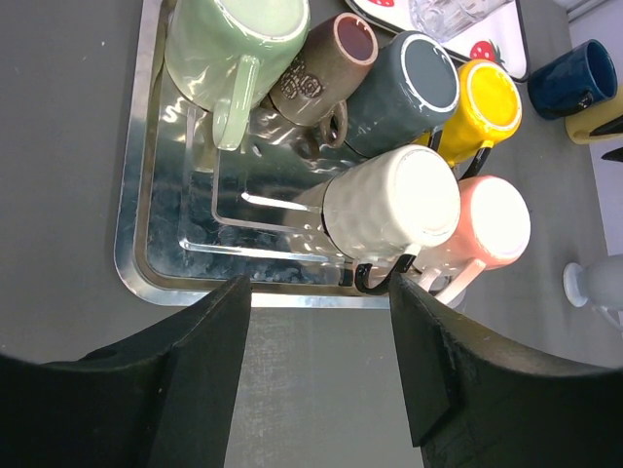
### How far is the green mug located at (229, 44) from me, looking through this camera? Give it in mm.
Approx. 235 mm.

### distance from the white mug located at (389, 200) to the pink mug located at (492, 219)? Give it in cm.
Approx. 10.6 cm.

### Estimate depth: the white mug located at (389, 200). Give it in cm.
Approx. 27.8 cm.

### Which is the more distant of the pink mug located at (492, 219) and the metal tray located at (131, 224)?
The pink mug.

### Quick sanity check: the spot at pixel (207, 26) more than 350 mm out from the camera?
No.

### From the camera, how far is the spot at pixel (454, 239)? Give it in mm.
Approx. 327 mm.

